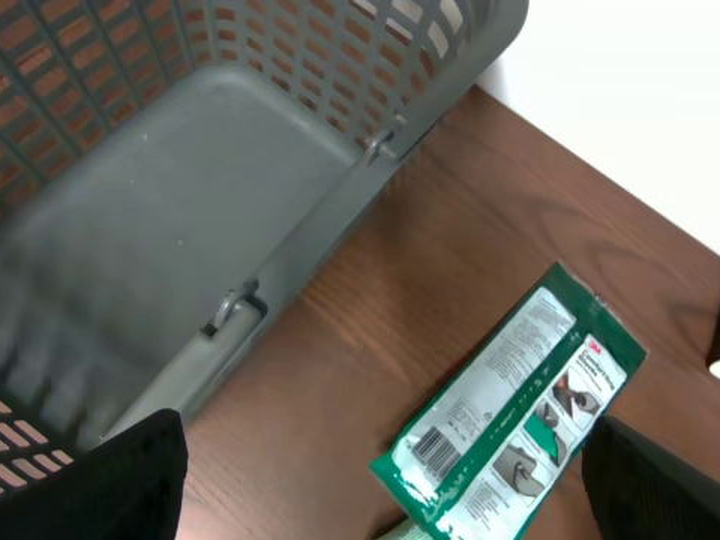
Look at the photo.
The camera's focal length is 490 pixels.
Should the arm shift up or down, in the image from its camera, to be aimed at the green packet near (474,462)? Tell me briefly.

Down, in the image.

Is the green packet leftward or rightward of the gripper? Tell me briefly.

Right, as far as I can tell.

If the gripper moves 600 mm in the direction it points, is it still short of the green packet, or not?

No.

